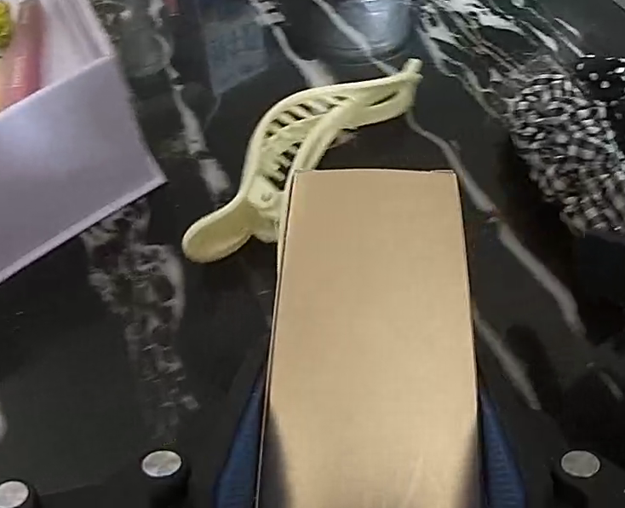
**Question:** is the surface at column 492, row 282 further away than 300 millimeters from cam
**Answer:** no

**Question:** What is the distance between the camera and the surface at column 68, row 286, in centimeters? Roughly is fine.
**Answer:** 16 centimeters

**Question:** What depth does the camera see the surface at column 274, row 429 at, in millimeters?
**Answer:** 102 millimeters

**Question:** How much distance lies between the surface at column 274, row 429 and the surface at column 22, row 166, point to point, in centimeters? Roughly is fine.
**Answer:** 11 centimeters

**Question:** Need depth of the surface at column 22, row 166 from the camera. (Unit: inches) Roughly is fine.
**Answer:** 5 inches

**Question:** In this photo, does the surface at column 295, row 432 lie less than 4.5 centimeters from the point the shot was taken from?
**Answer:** no

